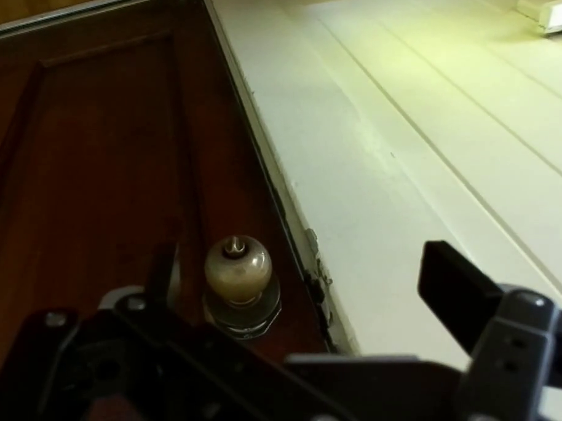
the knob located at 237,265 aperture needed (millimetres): 52
